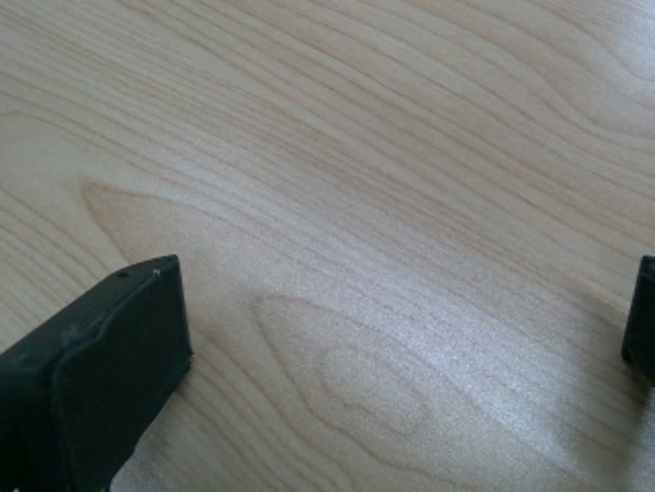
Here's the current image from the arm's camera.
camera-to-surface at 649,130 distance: 116 millimetres
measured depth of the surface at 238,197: 116 millimetres
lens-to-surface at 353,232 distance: 109 millimetres
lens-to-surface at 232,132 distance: 126 millimetres
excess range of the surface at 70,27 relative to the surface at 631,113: 32 millimetres
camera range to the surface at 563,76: 127 millimetres
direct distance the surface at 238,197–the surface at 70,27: 90 millimetres
